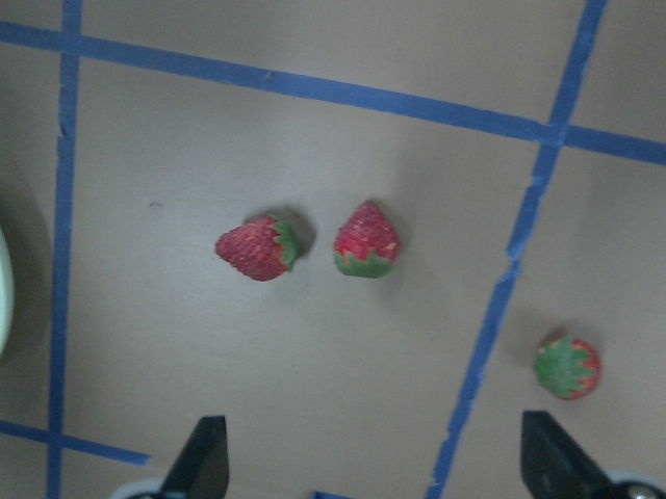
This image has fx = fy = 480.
[INFO] the upright berry at (x=365, y=241) depth value (mm): 222
[INFO] point-to-point distance the spot at (x=330, y=152)–the upright berry at (x=365, y=241) (mm): 50
[INFO] dist the spot at (x=4, y=424) to the spot at (x=257, y=105) (mm): 256
[INFO] camera-nearest of the spot at (x=4, y=424) and the spot at (x=257, y=105): spot at (x=257, y=105)
